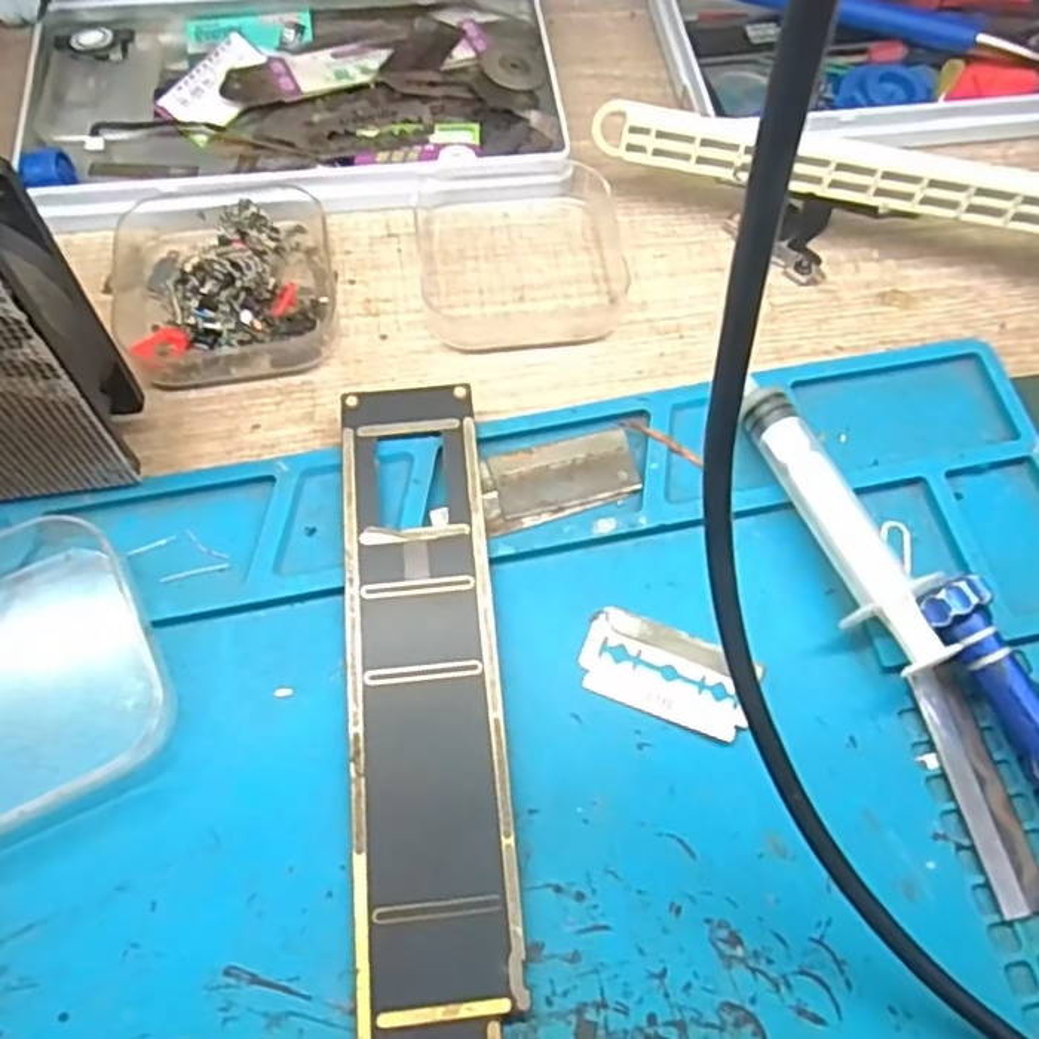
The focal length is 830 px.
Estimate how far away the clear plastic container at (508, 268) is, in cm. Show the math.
Edge pixels: (417, 256), (625, 256)
Physical size ≈ 6.5 cm
Size in pixels = 625 − 417 = 208 px
Distance = focal length × physical size / size in pixels = 830 × 6.5 / 208 = 25.9 cm
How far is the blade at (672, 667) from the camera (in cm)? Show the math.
Edge pixels: (578, 658), (747, 725)
Physical size ≈ 4.4 cm
Size in pixels = √((747 − 578)² + (725 − 658)²) = 182 px
Distance = focal length × physical size / size in pixels = 830 × 4.4 / 182 = 20.1 cm
